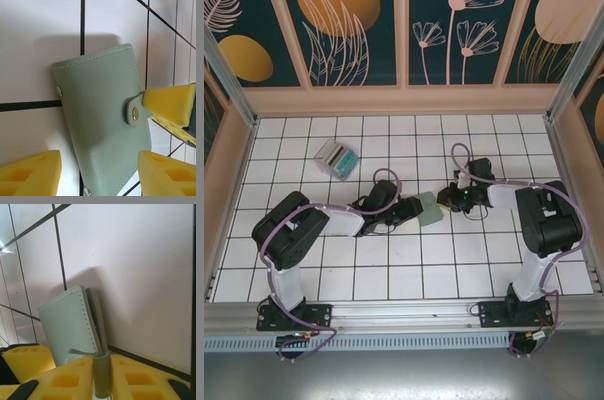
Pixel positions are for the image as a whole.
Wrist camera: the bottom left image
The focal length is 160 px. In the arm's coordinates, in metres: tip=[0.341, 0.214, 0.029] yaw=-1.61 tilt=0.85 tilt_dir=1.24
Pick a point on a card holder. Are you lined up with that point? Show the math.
Card holder: pixel (70, 322)
Where the gripper would land if lowered vertically: (102, 363)
Offset right in the picture ≈ -0.030 m
Offset up in the picture ≈ 0.018 m
Picture right, in the arm's axes = (cos(yaw), sin(yaw)) = (cos(-1.61), sin(-1.61)) = (-0.039, -0.999)
Picture up, in the arm's axes = (-sin(yaw), cos(yaw)) = (0.999, -0.039)
Move = offset right × picture right + offset up × picture up = -0.030 × (-0.039, -0.999) + 0.018 × (0.999, -0.039) = (0.019, 0.029) m
Goal = tip + move = (0.341, 0.214) + (0.019, 0.029) = (0.360, 0.243) m
Length of the move = √(0.019² + 0.029²) = 0.035 m
Lined up (within 0.02 m)? 0.035 ≥ 0.02, so no
